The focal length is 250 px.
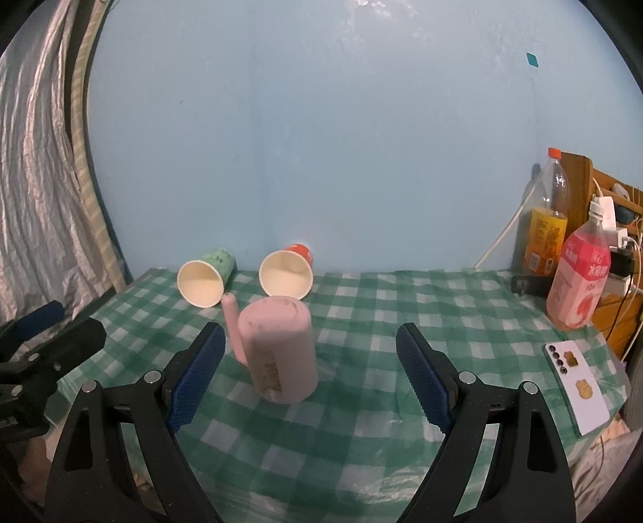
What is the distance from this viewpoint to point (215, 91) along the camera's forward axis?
14.44 inches

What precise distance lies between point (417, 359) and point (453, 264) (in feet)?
1.39

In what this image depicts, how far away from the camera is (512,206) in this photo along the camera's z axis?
14.18 inches

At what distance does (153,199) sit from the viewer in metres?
0.49

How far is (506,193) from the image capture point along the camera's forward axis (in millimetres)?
354

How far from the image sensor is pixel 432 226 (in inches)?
16.33

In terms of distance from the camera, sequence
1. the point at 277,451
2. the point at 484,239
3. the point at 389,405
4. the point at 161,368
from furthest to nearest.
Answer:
the point at 484,239, the point at 161,368, the point at 389,405, the point at 277,451

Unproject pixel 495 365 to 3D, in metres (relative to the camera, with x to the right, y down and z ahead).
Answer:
(0.222, 0.126, 0.220)

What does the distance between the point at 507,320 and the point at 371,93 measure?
0.42 m

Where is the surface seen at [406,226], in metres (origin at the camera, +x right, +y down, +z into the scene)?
(0.171, -0.062, 0.425)

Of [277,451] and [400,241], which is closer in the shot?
[277,451]

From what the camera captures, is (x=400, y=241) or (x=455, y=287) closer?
(x=455, y=287)

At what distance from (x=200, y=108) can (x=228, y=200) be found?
7.96 inches

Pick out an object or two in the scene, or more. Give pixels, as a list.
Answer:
- phone (574, 386)
- wooden rack (603, 189)

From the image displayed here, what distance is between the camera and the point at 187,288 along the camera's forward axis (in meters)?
0.40

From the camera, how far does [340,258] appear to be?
0.47 metres

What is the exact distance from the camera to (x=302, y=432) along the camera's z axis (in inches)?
7.54

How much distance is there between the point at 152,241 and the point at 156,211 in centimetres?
8.7
